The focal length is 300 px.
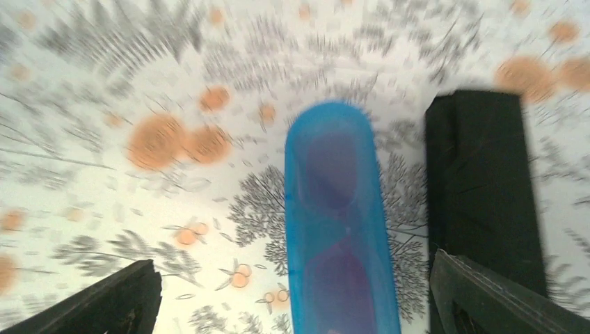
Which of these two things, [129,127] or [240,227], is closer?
[240,227]

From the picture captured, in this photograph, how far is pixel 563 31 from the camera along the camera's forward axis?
22.8 cm

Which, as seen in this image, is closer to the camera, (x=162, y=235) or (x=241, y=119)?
(x=162, y=235)

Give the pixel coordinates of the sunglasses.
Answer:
[339, 267]

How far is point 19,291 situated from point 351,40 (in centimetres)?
30.3

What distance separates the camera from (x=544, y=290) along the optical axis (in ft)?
0.495

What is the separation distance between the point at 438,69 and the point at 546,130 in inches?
3.34

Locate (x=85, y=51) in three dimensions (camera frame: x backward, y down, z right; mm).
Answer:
(-261, -105, -187)

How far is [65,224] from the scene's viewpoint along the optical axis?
21.6 centimetres

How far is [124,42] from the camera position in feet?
0.855

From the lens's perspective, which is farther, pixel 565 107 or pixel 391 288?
pixel 565 107

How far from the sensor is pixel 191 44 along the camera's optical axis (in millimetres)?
253

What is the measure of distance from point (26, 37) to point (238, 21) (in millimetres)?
198

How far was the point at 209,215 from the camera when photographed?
0.209 m

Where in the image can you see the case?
[335, 175]

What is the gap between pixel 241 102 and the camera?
0.764 feet

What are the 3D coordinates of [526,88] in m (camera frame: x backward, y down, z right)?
(-0.217, -0.060, 0.169)

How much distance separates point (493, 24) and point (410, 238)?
0.608ft

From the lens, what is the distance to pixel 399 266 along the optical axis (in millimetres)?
189
